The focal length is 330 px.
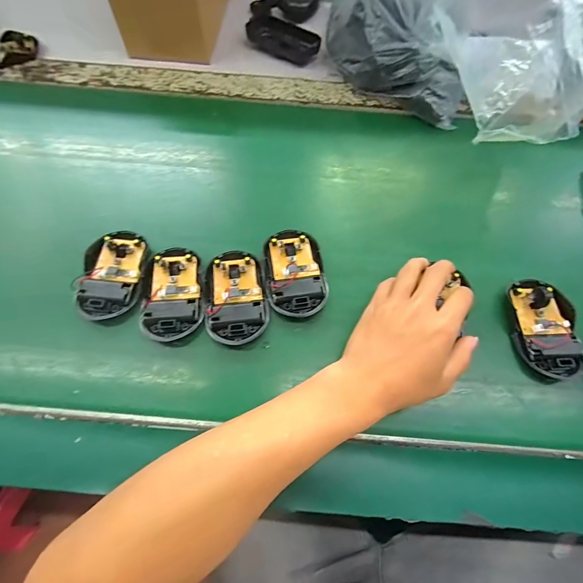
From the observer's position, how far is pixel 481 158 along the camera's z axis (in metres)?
0.411

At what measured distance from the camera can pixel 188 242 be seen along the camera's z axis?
365 millimetres

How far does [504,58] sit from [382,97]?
14.0cm

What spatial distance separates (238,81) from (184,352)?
1.247ft

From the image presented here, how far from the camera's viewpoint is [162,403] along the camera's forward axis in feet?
0.954

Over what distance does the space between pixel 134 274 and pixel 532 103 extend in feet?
1.530

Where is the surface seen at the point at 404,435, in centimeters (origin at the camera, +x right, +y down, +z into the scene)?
(9.8, 12.5, 28.9)

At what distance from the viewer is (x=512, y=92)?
0.364 m

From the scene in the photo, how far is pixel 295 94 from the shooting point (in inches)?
17.87

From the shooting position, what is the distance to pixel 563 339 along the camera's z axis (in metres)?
0.300

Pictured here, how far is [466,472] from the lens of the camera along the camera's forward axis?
10.68 inches

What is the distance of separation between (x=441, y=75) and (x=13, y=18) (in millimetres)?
767

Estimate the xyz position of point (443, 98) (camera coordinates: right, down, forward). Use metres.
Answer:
(0.193, -0.245, 0.423)

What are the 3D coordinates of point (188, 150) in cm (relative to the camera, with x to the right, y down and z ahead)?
(-12.8, -17.6, 41.5)

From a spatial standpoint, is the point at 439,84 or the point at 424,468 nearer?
the point at 424,468

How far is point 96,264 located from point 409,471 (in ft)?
1.134

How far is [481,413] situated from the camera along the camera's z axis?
11.62 inches

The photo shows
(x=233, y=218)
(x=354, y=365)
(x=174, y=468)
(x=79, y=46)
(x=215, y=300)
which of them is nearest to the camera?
(x=174, y=468)

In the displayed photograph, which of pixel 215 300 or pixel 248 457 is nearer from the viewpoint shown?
pixel 248 457

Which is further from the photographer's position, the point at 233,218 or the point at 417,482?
the point at 233,218

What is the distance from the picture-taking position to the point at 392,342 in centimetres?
25.1

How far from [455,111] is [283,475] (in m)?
0.470

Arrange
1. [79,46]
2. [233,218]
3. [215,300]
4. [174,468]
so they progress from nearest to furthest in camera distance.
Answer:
[174,468] → [215,300] → [233,218] → [79,46]
